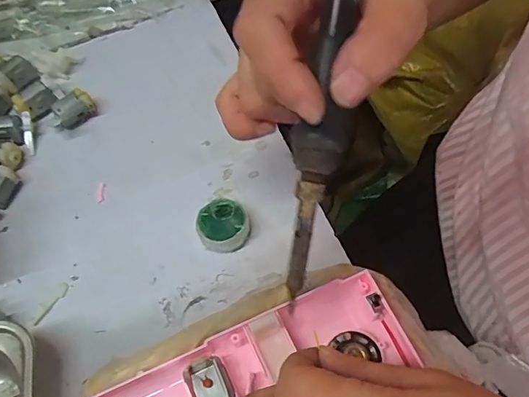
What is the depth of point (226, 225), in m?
0.292
